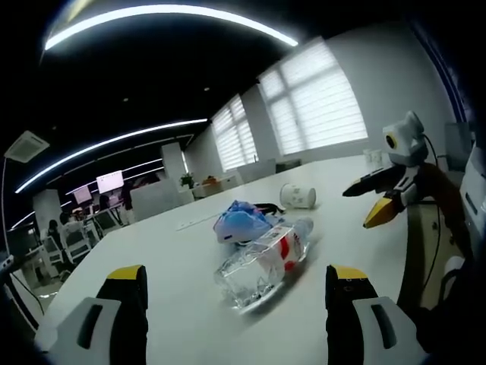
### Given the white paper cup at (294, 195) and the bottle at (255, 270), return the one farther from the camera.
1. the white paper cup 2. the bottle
1. the white paper cup

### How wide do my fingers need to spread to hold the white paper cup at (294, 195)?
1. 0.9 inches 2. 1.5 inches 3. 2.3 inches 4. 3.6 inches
3. 2.3 inches

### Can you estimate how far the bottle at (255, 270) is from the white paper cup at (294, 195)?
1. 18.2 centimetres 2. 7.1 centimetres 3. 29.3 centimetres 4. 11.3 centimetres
3. 29.3 centimetres

